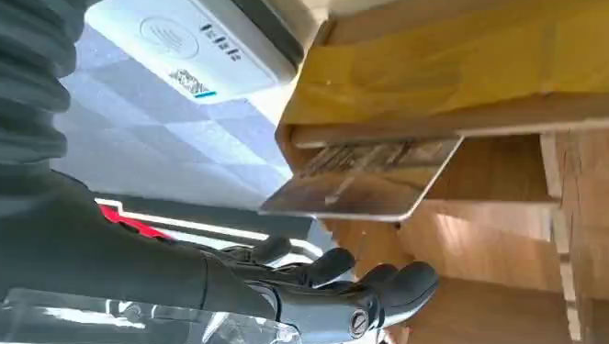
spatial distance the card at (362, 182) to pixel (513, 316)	15.7 cm
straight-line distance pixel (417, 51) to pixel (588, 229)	10.0 cm
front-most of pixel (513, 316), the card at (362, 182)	the card at (362, 182)
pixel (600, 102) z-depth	9.5 cm
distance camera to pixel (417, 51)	14.5 cm
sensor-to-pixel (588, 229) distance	15.2 cm
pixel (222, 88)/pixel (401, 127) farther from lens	pixel (222, 88)
